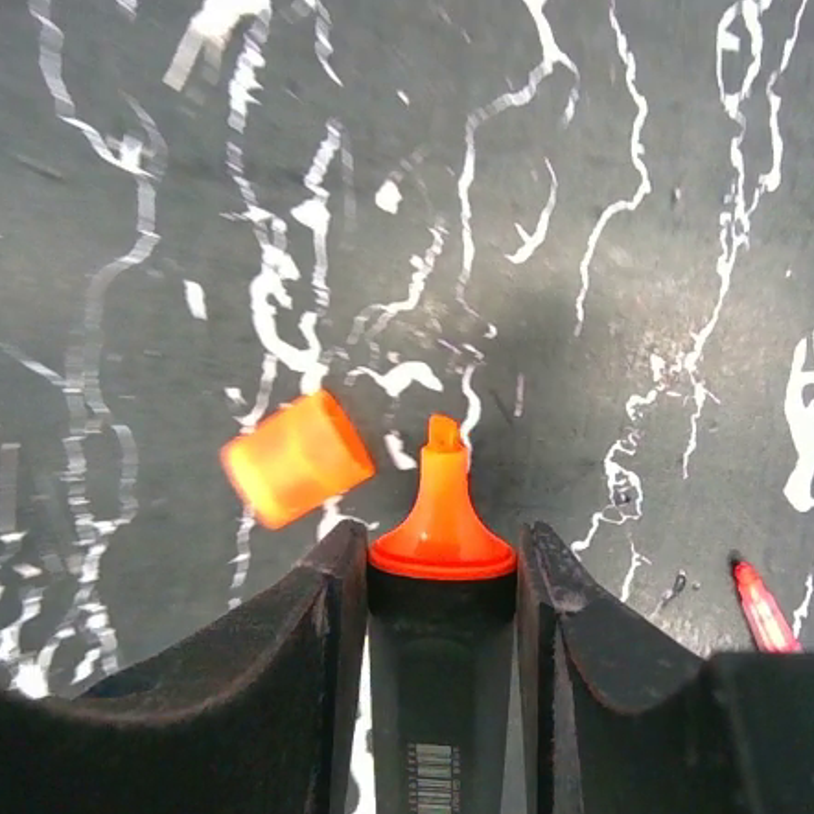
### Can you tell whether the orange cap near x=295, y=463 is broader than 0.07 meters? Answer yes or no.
no

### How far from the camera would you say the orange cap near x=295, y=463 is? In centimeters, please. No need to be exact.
21

